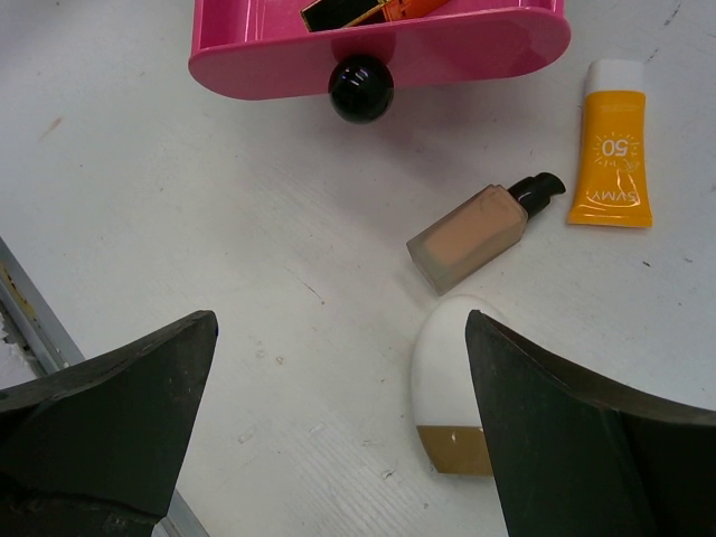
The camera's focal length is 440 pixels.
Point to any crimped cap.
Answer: I don't see the crimped cap anywhere in the frame.
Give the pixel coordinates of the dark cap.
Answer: (536, 194)
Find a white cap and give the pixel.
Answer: (615, 76)
